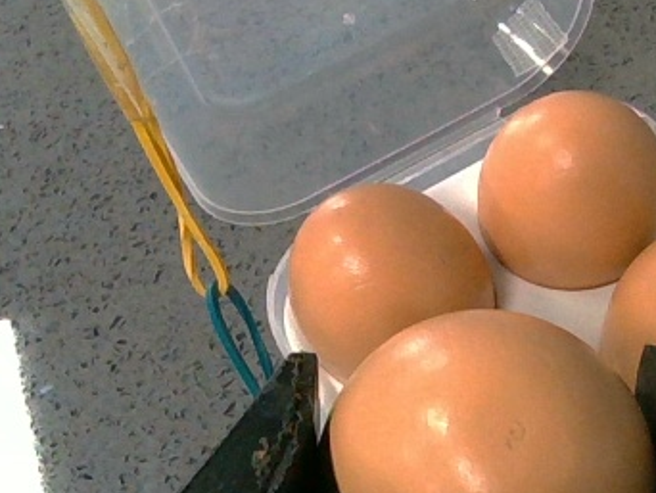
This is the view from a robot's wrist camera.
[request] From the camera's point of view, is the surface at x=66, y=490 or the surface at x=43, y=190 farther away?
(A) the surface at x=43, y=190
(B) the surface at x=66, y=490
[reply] A
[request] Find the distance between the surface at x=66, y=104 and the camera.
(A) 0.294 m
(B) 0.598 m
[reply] A
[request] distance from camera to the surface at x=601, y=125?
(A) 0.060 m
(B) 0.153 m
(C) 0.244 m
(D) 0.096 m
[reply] B
